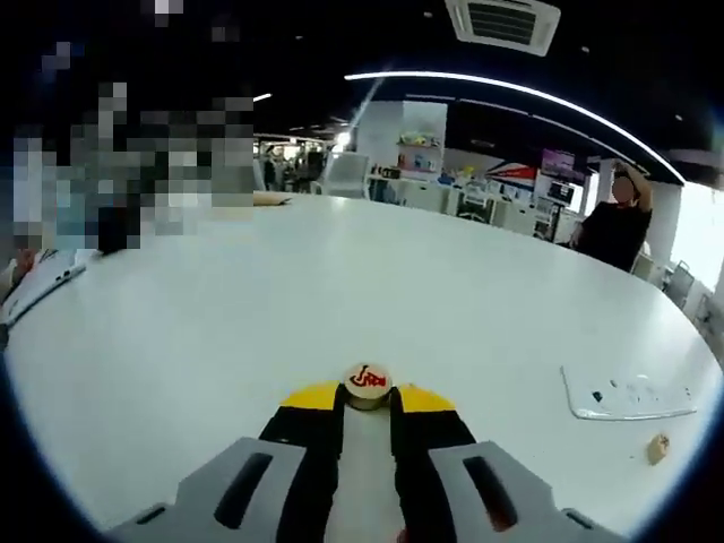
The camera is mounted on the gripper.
Q: What's the camera depth reading for the spot at (248, 286) in cm? A rough figure will do.
A: Roughly 21 centimetres.
Q: Compute the depth of the spot at (501, 91) in camera coordinates. Give it in cm. A rough figure will do.
A: 277 centimetres or so.
Q: Estimate depth: the spot at (502, 260). Give it in cm. A rough figure will do.
A: That's 34 centimetres.
